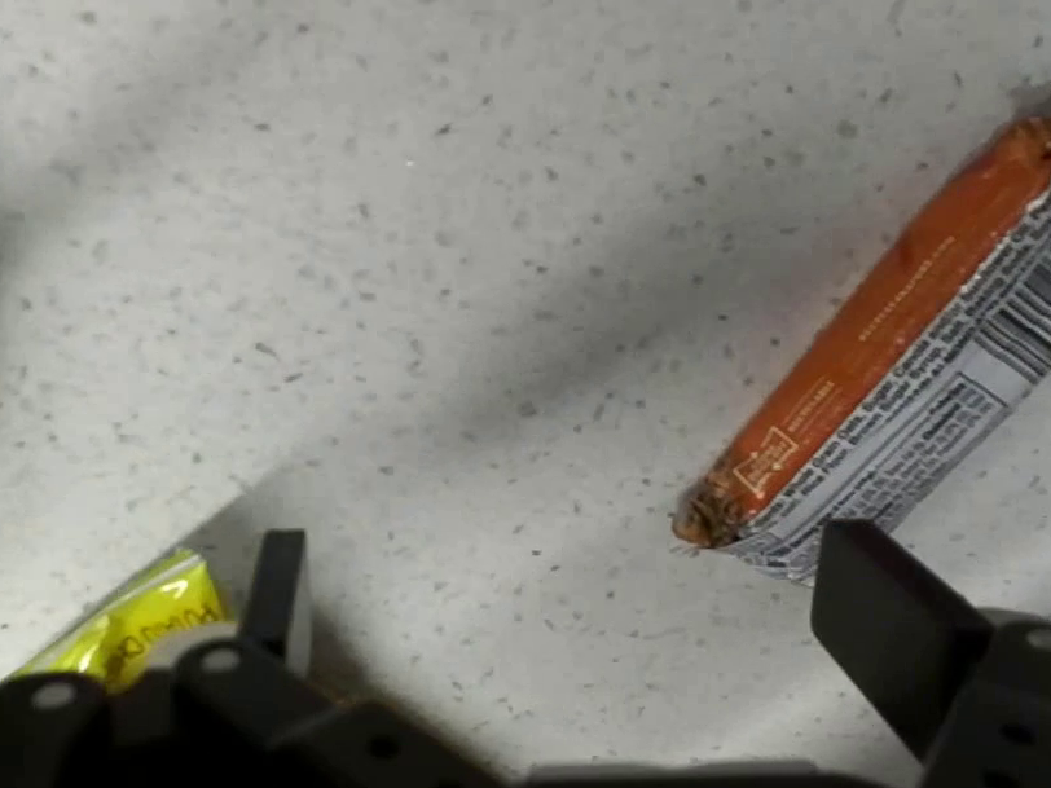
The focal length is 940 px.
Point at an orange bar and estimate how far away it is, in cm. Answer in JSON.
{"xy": [914, 356], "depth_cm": 19.4}
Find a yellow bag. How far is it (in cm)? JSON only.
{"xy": [118, 634], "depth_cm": 20.3}
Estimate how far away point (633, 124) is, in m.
0.188
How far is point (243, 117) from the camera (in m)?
0.177
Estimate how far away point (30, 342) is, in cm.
19.3
